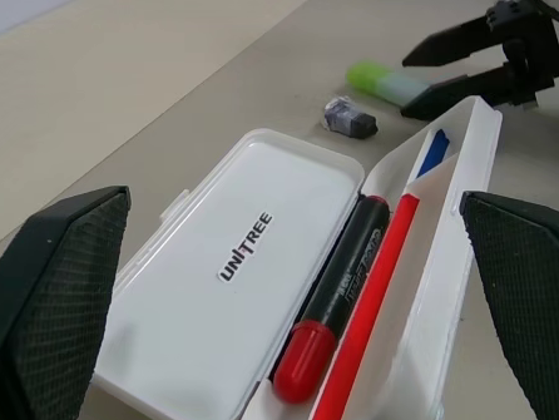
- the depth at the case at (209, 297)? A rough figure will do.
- Roughly 0.24 m.
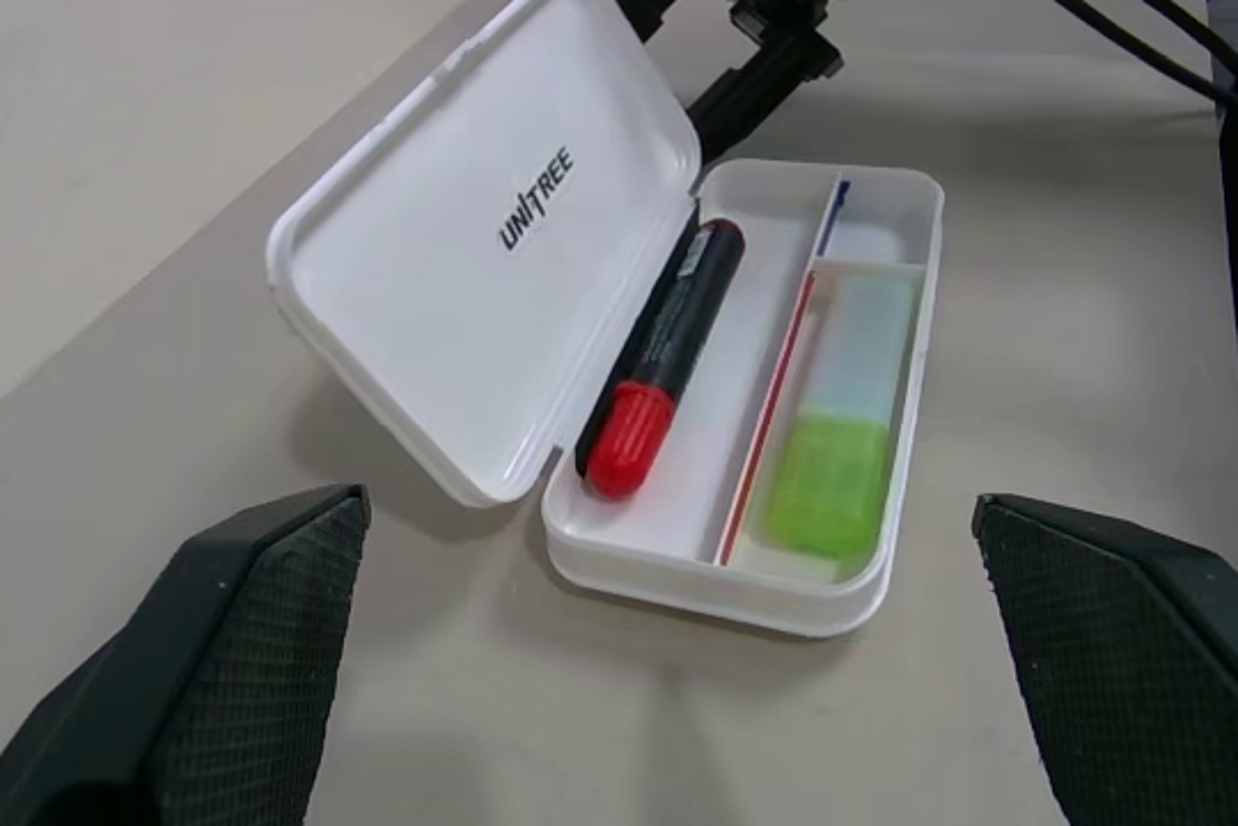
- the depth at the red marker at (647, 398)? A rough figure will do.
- Roughly 0.25 m.
